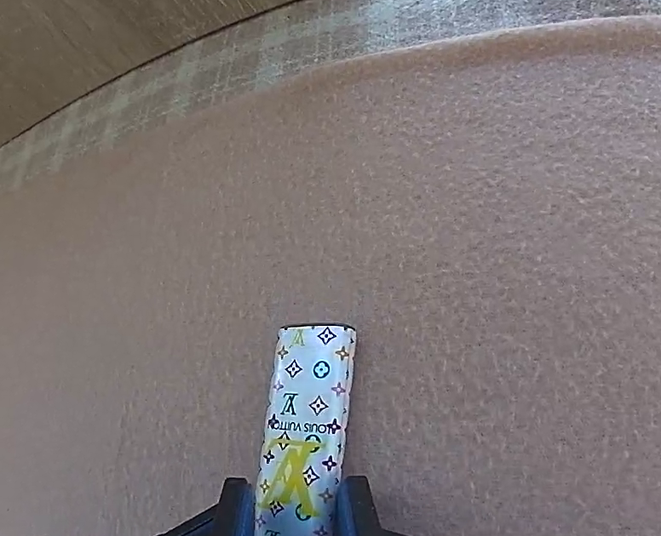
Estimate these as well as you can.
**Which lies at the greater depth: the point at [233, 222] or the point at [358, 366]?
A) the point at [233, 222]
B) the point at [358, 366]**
A) the point at [233, 222]

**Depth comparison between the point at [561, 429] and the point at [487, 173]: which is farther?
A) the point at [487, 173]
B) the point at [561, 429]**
A) the point at [487, 173]

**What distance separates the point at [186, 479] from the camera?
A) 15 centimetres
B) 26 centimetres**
A) 15 centimetres

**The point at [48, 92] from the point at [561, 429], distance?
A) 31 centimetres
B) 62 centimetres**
A) 31 centimetres

